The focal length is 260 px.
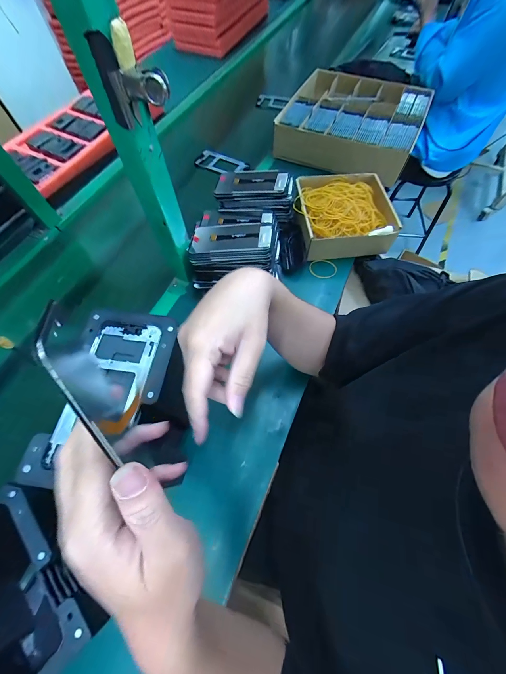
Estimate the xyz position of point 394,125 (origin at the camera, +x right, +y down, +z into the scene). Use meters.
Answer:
(0.376, -0.564, 0.689)

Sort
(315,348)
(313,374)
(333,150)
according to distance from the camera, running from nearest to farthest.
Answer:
(315,348) → (313,374) → (333,150)

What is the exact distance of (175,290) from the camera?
0.560 meters

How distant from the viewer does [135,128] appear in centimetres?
30.6

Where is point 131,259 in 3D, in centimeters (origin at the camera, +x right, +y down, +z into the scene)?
(-40.7, -26.0, 86.9)

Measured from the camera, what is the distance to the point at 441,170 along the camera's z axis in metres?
1.156

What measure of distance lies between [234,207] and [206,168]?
30.4cm

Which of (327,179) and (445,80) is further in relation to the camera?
(445,80)

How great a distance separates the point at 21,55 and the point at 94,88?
4.915 ft

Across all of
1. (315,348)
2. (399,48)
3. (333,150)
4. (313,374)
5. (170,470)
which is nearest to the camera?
(170,470)

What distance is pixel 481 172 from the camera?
6.267 ft

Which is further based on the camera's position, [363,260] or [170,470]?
[363,260]

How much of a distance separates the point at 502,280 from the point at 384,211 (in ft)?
1.368

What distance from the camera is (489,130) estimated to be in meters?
1.060

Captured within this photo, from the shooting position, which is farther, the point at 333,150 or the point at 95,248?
the point at 95,248

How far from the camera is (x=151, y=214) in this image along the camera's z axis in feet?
1.356

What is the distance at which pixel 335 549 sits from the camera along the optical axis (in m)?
0.261

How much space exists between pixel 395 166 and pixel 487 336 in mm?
656

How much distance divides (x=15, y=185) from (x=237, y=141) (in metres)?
0.751

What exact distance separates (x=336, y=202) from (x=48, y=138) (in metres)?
0.793

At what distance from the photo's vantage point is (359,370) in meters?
0.329

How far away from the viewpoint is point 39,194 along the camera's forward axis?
0.585 meters

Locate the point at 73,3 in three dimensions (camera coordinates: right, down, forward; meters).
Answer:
(-0.153, -0.284, 0.220)
